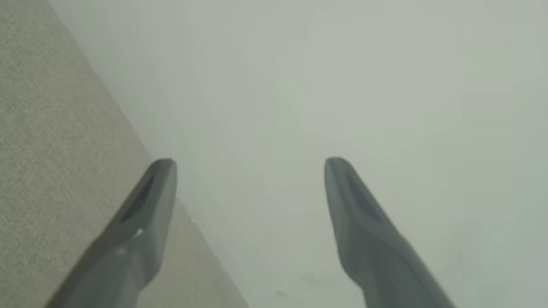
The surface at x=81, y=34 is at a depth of 53 cm.
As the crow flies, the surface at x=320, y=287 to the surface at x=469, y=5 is 69 cm.
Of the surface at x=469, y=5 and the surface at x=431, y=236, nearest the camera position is the surface at x=469, y=5.
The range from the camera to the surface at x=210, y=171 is 70 cm.
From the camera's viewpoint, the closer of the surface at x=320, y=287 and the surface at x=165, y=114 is the surface at x=165, y=114.
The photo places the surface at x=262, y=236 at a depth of 81 cm.
